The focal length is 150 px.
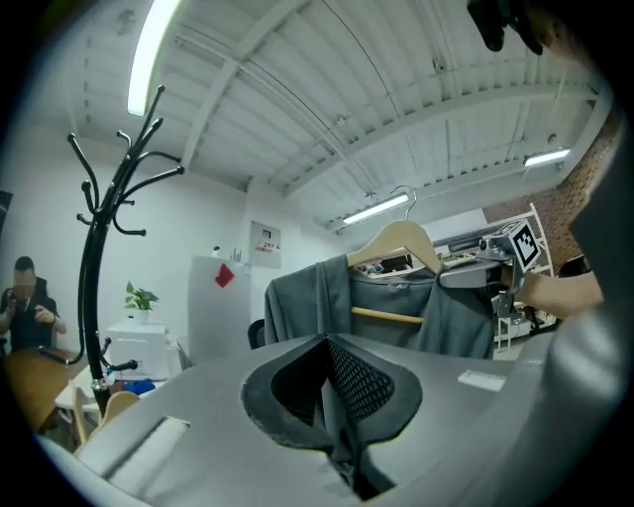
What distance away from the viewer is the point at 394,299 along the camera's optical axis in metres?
0.213

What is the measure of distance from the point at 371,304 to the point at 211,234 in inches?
75.37

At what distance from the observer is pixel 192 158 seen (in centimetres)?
139.0

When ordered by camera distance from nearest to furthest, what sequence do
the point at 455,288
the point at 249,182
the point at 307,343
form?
the point at 307,343
the point at 455,288
the point at 249,182

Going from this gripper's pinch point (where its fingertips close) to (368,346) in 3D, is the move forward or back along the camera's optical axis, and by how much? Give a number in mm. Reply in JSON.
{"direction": "back", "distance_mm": 23}

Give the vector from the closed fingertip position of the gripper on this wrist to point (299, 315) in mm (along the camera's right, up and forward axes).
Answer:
(-40, -41, 115)

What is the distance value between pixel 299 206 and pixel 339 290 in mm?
2505

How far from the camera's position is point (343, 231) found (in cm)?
377.6

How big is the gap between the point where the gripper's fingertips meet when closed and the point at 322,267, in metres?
0.123

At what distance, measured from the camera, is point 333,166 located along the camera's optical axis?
1704 millimetres

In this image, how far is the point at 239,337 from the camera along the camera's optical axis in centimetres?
106.1

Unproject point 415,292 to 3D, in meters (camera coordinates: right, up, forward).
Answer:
(0.150, -0.058, 0.209)

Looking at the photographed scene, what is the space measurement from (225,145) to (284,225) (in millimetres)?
1331

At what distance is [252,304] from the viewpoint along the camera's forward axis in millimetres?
1550

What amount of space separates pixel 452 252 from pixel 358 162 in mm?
2062

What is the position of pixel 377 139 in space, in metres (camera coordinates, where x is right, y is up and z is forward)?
(0.631, 1.276, 1.334)

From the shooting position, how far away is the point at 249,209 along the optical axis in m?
1.776

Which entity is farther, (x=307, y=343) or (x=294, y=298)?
(x=294, y=298)

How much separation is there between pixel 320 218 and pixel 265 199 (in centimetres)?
150.0

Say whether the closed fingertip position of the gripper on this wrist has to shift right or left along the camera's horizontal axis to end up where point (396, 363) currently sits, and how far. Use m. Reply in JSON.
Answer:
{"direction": "right", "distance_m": 0.029}

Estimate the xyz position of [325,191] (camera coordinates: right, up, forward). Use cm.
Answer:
(9.1, 109.4, 243.4)

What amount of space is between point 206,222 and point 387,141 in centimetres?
226.4

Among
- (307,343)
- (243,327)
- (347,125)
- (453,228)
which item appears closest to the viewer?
(307,343)

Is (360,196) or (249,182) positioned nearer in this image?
(249,182)

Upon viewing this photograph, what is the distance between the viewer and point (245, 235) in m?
1.663

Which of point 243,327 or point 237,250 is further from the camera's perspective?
point 237,250

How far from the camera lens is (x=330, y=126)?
132.7 cm
